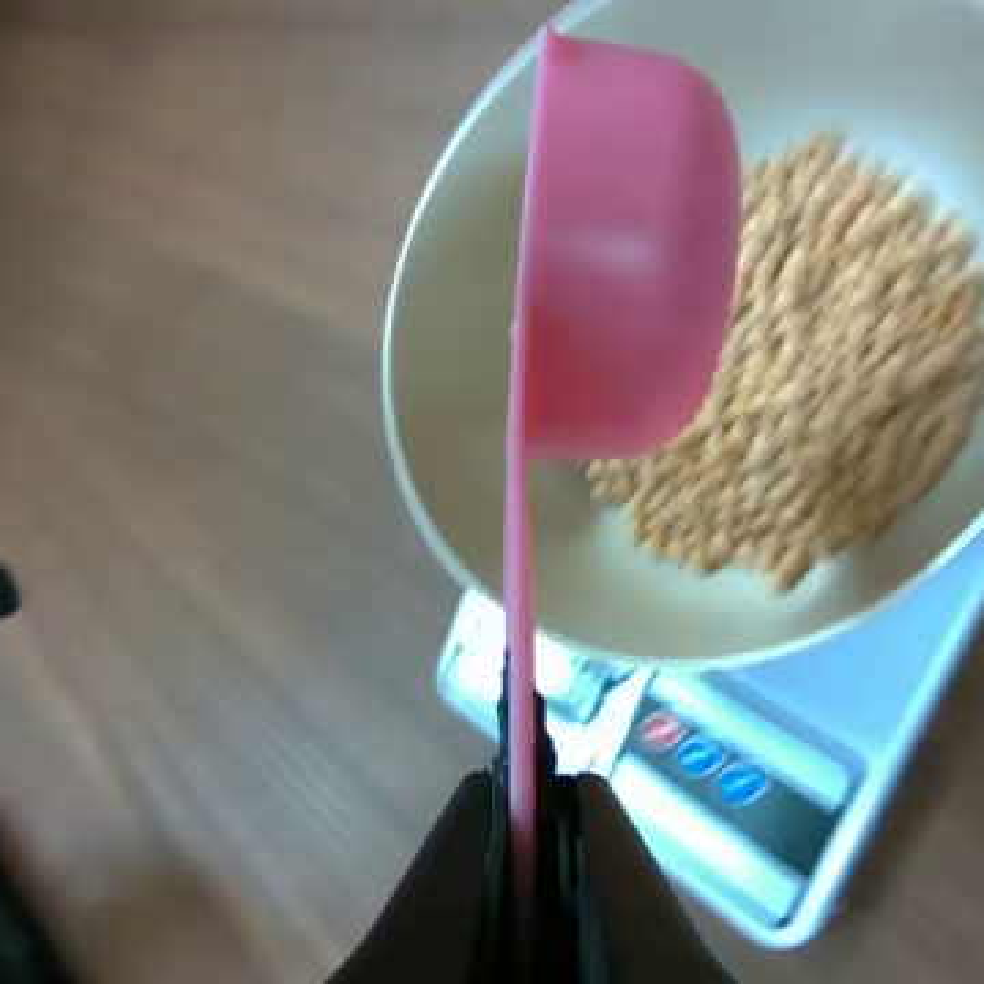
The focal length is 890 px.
Measured left/right from the fingertips, the round plain white bowl located at column 944, row 80 sits four inches right.
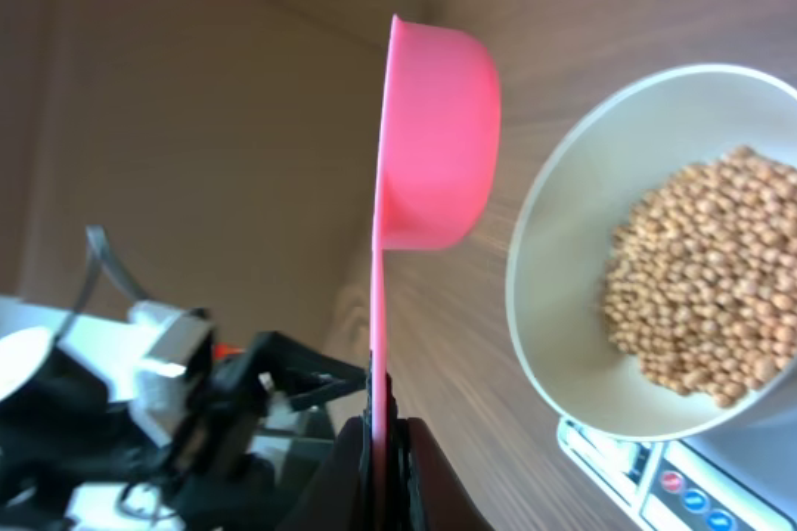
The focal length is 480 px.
Measured left/right from the fingertips, the white kitchen scale located at column 762, row 478 sits seven inches right.
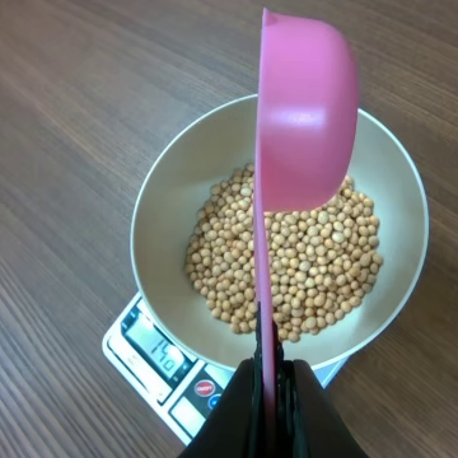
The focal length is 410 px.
Measured left/right from the fingertips, the white kitchen scale located at column 180, row 383 sits three inches left.
